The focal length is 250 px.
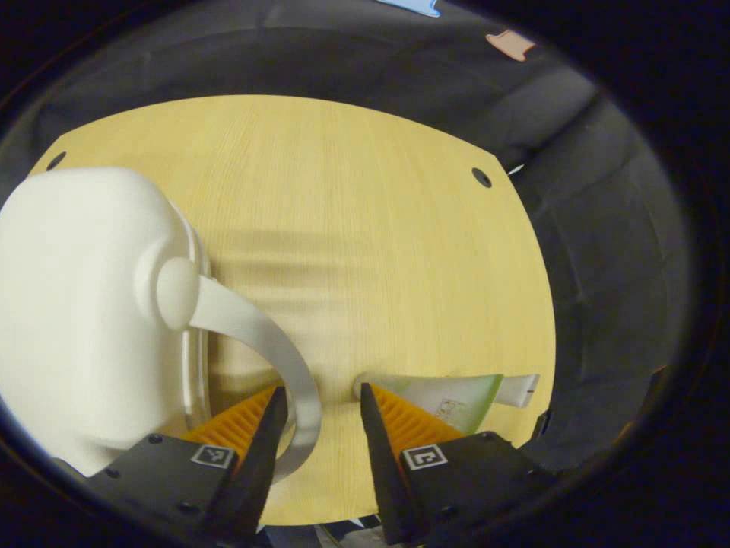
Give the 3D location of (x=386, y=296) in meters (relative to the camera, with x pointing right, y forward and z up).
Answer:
(0.026, 0.286, -0.030)

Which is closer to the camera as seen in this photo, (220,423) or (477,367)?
(220,423)

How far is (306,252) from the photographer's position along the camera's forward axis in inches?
10.41

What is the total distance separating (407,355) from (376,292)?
0.094 m

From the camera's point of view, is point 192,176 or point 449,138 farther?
point 449,138

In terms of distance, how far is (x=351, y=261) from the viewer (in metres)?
0.283

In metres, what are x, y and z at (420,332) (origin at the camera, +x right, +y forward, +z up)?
(0.071, 0.289, -0.081)

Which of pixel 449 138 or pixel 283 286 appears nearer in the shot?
pixel 283 286

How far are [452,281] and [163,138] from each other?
0.521m

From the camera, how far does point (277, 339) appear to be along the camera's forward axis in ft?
0.422

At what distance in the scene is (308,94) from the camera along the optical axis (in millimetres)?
486

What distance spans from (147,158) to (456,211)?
0.519m

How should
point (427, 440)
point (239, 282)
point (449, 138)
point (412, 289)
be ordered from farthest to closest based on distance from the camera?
point (449, 138)
point (412, 289)
point (239, 282)
point (427, 440)

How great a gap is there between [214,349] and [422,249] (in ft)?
0.956

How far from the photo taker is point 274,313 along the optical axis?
22.8 cm

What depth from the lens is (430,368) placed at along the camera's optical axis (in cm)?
27.9

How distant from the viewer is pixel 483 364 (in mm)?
318

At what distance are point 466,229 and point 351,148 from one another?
0.814 feet

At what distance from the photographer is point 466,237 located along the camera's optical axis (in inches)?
15.26

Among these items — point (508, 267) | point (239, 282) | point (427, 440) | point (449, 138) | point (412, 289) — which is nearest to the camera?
point (427, 440)

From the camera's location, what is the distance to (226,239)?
0.231m

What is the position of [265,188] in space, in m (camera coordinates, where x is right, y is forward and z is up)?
(-0.122, 0.270, 0.124)

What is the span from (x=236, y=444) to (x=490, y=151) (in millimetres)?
1005
